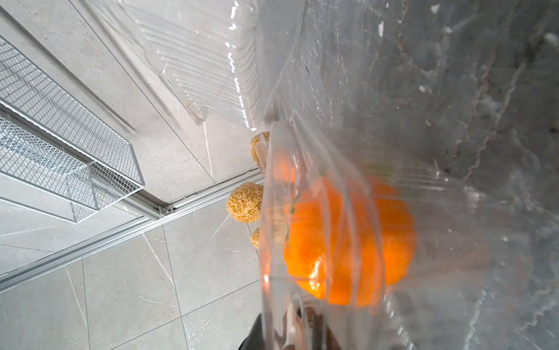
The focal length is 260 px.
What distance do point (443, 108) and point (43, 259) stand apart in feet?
3.514

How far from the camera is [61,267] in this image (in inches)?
32.04

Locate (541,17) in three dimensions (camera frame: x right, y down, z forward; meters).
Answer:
(0.071, -0.040, 0.066)

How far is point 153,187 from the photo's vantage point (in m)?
0.707

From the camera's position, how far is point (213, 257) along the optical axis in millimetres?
778

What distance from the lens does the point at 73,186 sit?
482 mm

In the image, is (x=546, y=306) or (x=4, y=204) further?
(x=4, y=204)

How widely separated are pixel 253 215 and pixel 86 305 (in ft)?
2.060

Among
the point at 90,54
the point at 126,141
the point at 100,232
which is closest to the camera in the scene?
the point at 90,54

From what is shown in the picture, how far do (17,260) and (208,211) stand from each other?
1.723 ft

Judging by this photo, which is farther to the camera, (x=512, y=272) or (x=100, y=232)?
(x=100, y=232)

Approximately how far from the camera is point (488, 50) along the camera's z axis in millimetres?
82

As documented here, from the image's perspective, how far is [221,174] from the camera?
779mm

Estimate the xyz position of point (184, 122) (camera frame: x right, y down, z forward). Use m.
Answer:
(-0.194, -0.100, 0.549)

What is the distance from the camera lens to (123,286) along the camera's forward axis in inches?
30.51

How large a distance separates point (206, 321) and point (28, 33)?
668 millimetres

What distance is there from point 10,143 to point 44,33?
0.171 metres

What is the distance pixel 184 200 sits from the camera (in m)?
0.825

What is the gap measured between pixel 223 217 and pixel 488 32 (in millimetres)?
795

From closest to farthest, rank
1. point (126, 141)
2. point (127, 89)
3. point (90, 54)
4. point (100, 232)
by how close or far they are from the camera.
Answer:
point (90, 54), point (127, 89), point (126, 141), point (100, 232)

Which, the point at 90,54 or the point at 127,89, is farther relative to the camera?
the point at 127,89

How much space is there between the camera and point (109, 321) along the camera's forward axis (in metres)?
0.744

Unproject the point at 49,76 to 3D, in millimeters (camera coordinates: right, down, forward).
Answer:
(-305, -122, 365)
